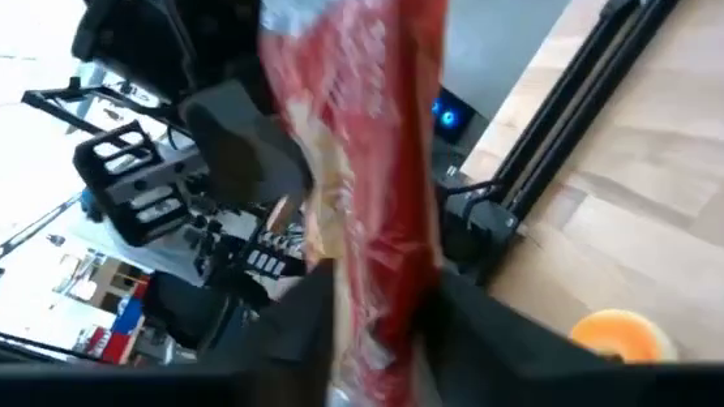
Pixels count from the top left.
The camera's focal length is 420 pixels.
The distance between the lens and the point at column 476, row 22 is three hundred eleven centimetres.
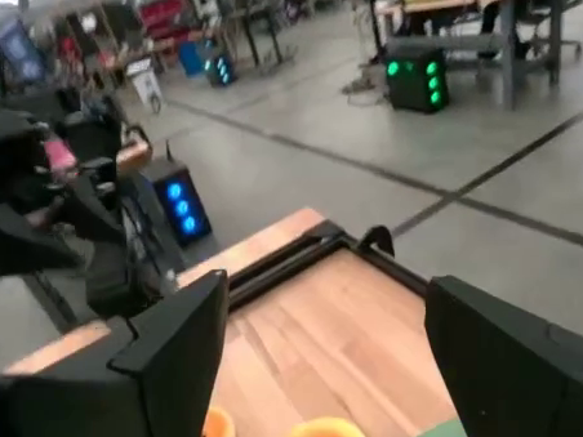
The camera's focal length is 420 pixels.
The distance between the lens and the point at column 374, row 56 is four hundred eighty-five centimetres.
